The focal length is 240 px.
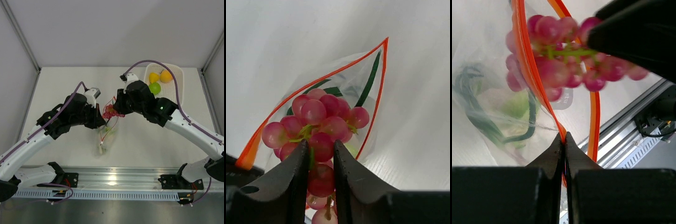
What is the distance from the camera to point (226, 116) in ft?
1.665

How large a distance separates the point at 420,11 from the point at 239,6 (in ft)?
1.228

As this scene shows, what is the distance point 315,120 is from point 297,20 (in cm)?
37.4

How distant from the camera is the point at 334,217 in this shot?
5.58 inches

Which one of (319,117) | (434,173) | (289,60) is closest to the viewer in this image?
(319,117)

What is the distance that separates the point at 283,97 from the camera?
464 millimetres

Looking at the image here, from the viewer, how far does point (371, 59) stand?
424mm

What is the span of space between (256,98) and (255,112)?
27 millimetres

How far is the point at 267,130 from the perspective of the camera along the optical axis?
16.3 cm

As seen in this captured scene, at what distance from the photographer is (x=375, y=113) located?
1.352 feet

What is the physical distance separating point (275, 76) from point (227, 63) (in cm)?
12.9

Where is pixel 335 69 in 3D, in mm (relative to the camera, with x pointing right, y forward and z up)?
(-5, 441, 76)

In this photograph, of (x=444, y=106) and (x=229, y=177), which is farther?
(x=444, y=106)

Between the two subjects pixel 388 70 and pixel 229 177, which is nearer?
pixel 229 177

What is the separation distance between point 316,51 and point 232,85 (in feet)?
0.660

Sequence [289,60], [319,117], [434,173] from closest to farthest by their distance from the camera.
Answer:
1. [319,117]
2. [434,173]
3. [289,60]

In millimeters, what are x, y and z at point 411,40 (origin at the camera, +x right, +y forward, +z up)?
(119, 409, 115)

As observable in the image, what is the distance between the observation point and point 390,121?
1.324 feet

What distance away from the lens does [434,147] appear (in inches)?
14.93

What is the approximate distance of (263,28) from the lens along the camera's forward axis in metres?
0.502

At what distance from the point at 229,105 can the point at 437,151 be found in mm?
412

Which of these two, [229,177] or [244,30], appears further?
[244,30]

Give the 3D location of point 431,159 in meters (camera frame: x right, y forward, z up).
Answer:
(0.144, 0.378, -0.073)
